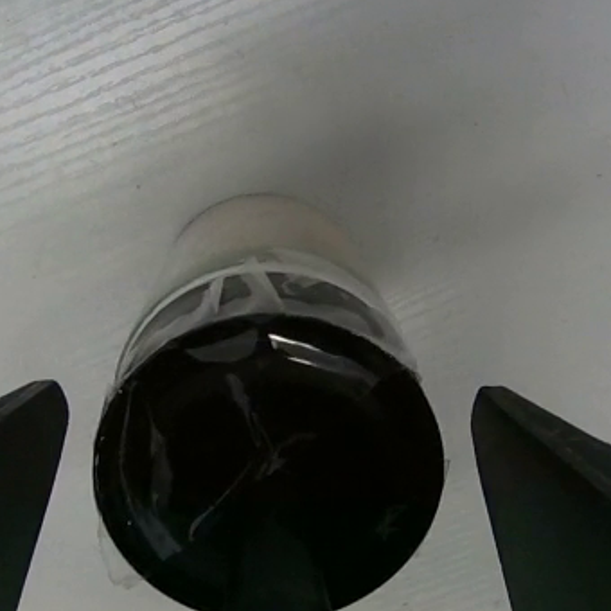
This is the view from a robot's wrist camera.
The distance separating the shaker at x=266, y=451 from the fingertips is 0.040 m.
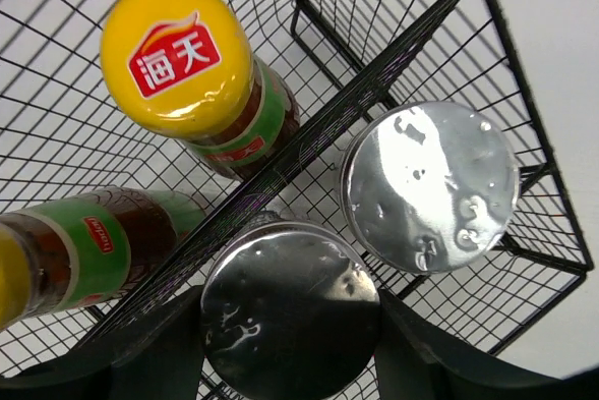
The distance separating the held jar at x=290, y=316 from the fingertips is 0.030 m.
